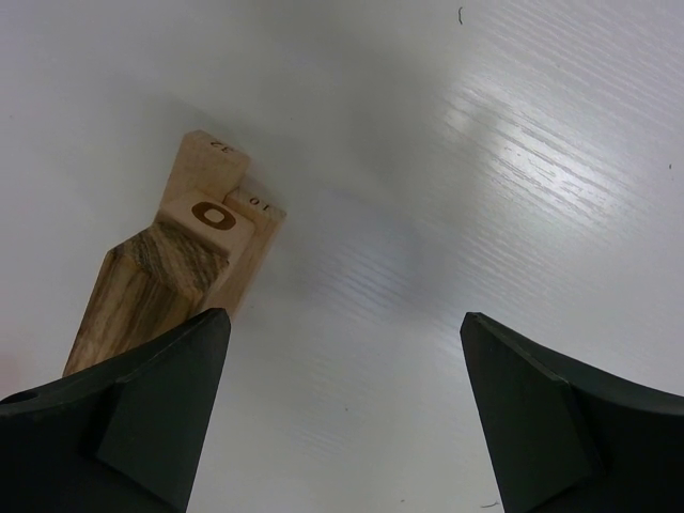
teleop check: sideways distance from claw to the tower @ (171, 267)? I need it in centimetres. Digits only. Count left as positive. +5.3
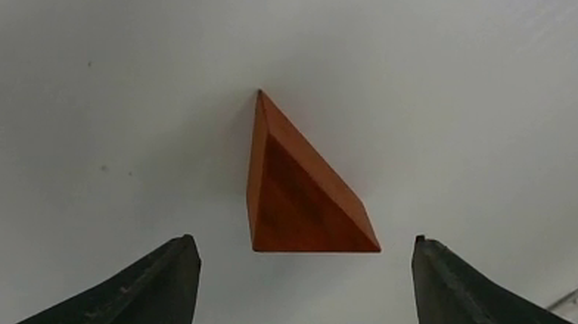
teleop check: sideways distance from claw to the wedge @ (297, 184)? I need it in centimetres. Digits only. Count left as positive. +0.2
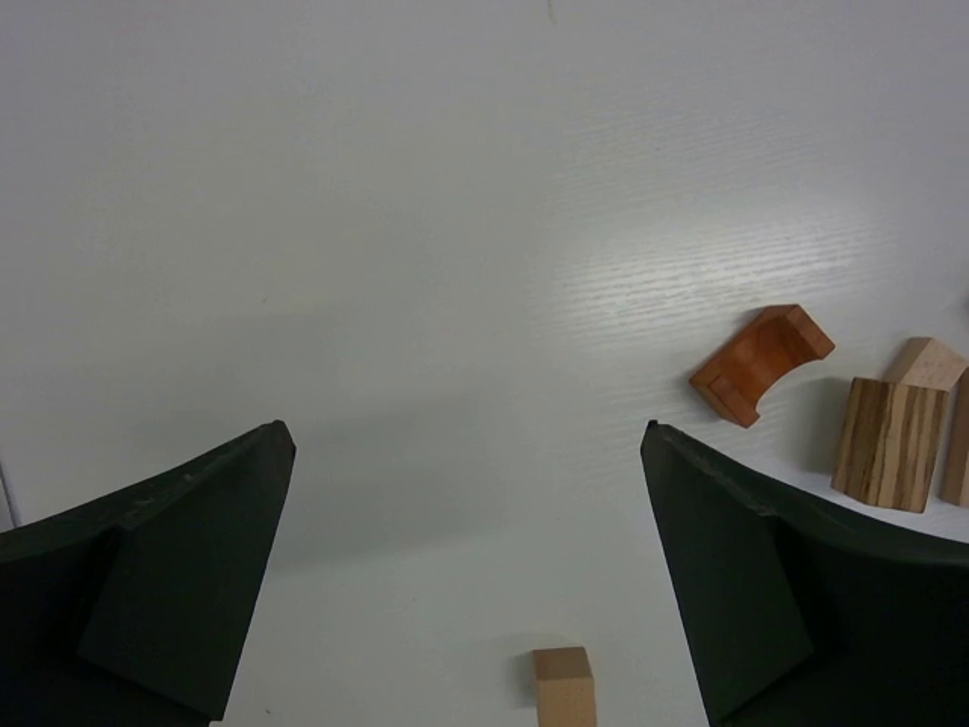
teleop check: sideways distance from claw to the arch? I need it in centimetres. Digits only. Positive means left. -14.5
